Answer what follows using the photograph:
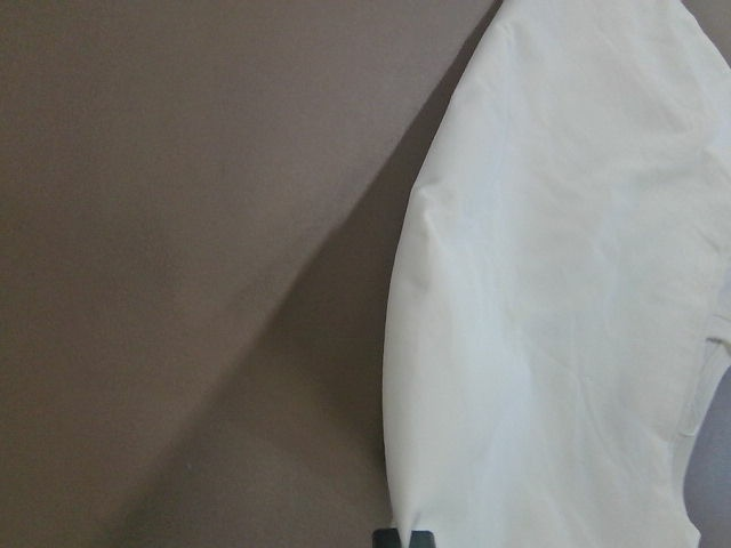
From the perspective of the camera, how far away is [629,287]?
31.6 cm

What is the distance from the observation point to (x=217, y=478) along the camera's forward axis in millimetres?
208

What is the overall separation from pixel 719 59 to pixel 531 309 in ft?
0.942

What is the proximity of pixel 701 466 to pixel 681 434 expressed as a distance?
1.50 inches

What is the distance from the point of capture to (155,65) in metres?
0.208

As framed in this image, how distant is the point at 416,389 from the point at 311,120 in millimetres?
130

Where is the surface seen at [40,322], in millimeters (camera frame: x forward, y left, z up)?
(182, 112, -16)

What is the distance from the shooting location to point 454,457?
186 mm

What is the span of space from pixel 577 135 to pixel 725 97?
0.180 meters

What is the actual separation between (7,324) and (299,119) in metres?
0.139

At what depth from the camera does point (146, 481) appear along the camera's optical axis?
19.5 centimetres

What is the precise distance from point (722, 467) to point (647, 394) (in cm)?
11.2

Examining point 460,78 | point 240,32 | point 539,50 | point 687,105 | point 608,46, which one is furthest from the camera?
point 687,105

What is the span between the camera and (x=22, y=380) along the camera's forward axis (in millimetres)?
178

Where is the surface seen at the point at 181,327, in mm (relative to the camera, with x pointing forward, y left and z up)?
(205, 71, -19)

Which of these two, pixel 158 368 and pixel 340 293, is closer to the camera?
pixel 158 368

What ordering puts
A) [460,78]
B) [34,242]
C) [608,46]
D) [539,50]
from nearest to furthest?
[34,242]
[460,78]
[539,50]
[608,46]

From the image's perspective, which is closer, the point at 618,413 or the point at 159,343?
the point at 159,343

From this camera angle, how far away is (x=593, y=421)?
0.962ft

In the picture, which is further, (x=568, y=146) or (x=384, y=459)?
(x=568, y=146)

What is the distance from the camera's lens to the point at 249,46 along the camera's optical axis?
229 mm

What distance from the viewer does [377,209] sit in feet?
0.833

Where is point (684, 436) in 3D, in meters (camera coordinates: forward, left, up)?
(0.339, -0.204, -0.102)
